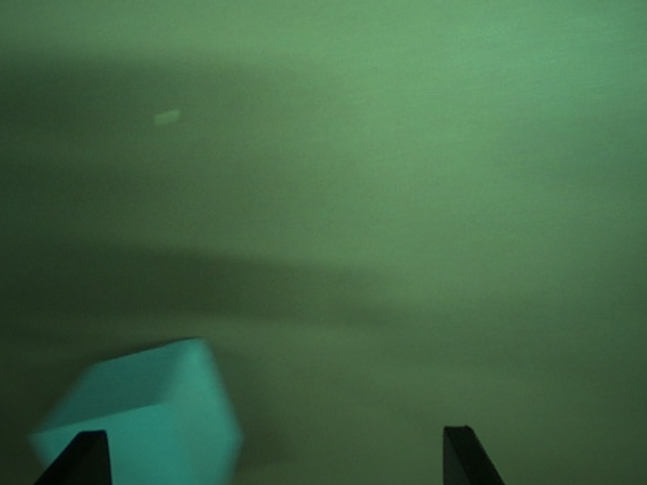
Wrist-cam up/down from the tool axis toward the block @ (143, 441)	down
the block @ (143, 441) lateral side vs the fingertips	left
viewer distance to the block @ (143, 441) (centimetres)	21.6
